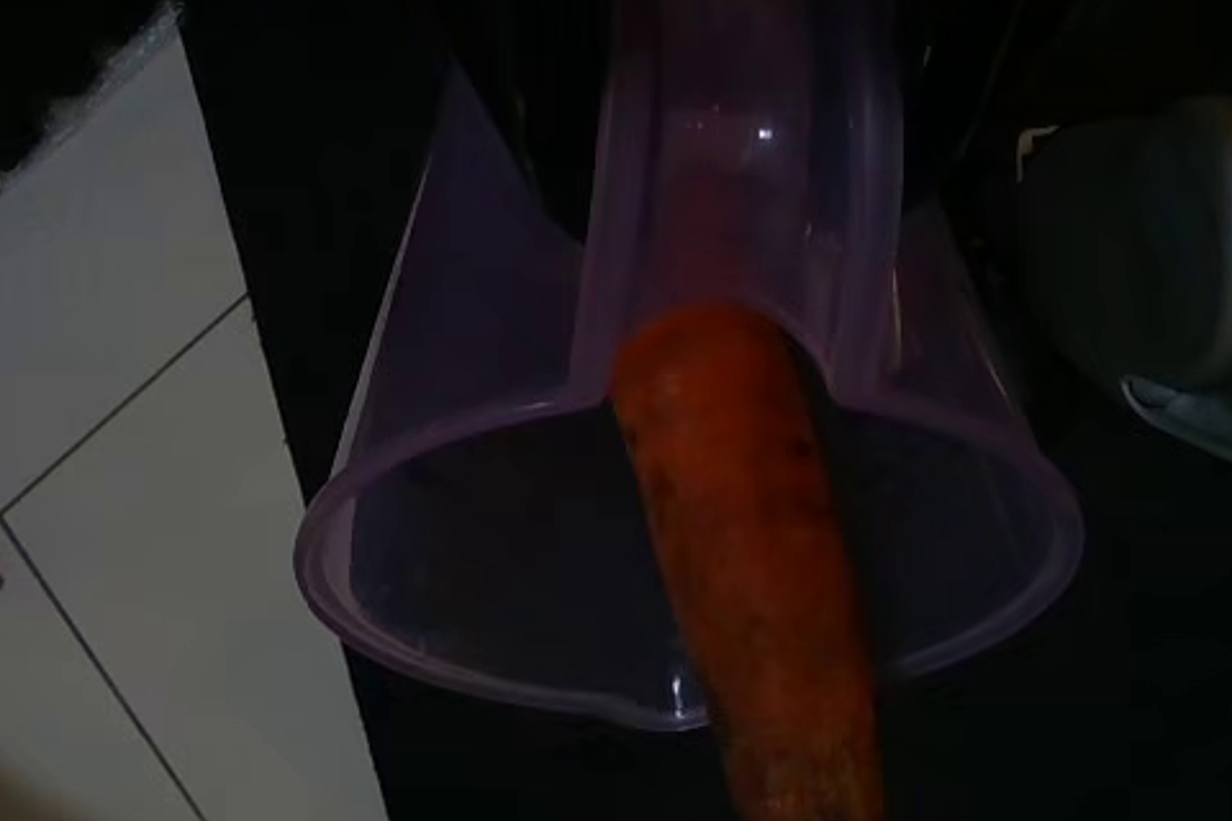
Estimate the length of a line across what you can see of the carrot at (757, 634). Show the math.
Physical span ~ 1.7 cm
Opposite edges: (692, 653), (858, 605)
Span in the image = sqrt((858 - 692)**2 + (653 - 605)**2) = 173 px
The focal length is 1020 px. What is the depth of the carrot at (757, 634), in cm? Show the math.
Depth = focal length * physical span / span in the image = 1020 * 1.7 / 173 = 10.0 cm
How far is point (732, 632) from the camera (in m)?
0.098
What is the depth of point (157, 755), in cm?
68.0
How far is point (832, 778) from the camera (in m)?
0.097
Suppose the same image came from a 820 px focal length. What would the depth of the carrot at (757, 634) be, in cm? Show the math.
Depth = focal length * physical span / span in the image = 820 * 1.7 / 173 = 8.1 cm
